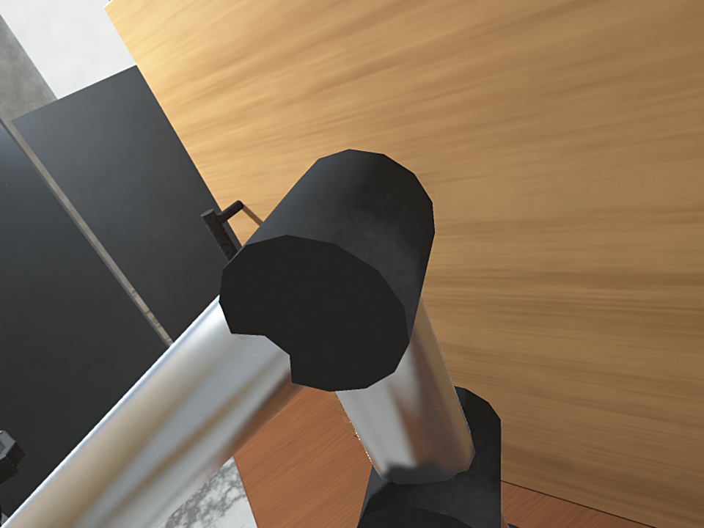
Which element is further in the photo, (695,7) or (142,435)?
(142,435)

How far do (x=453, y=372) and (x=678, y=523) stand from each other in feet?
0.584

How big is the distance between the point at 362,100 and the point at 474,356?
192mm

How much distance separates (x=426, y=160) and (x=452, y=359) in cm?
16.1

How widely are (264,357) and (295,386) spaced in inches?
0.89

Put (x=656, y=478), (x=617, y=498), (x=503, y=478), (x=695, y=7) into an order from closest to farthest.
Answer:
(x=695, y=7) → (x=656, y=478) → (x=617, y=498) → (x=503, y=478)

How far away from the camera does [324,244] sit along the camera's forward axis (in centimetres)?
15.3

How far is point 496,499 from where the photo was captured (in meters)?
0.244

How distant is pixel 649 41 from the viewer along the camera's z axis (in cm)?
17.8

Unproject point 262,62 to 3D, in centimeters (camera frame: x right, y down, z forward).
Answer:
(-5.3, -12.0, 28.5)

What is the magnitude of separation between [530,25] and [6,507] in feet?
5.789

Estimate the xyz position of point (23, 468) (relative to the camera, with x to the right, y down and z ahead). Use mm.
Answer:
(-934, 582, 1355)

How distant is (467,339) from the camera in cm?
33.2

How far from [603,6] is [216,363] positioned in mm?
202

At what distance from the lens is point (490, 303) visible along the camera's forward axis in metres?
0.300

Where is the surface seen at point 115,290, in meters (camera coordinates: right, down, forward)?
(-0.661, 0.075, 1.333)

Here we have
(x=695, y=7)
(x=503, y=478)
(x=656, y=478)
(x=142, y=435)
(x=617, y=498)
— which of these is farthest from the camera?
(x=503, y=478)

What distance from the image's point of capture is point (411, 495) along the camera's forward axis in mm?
229

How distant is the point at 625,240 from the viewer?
22.8cm

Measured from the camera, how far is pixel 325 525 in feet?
1.483

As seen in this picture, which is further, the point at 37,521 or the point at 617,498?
the point at 617,498

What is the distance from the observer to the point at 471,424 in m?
0.264
